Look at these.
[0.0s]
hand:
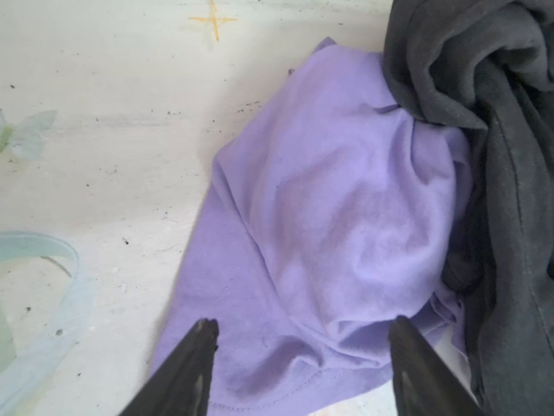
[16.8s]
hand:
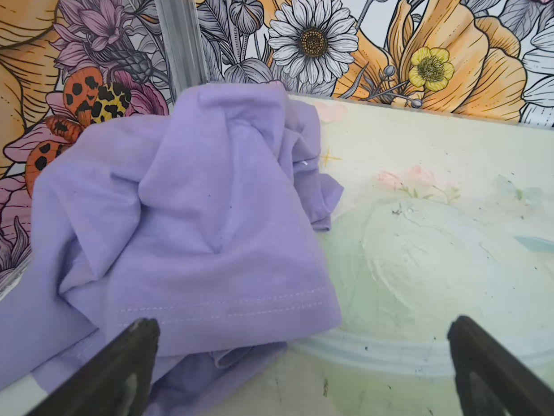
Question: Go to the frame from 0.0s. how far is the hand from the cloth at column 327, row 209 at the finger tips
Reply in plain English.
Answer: Distance from the fingertips to the cloth at column 327, row 209: 7.9cm.

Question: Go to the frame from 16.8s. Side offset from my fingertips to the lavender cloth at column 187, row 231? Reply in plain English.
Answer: Seen from the wrist camera, the lavender cloth at column 187, row 231 is offset from the fingertips by 6.2cm left.

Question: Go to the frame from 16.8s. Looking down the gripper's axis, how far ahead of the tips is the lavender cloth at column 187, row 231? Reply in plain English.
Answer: Along the gripper's pointing direction, the lavender cloth at column 187, row 231 lies ahead of the fingertips by 7.2cm.

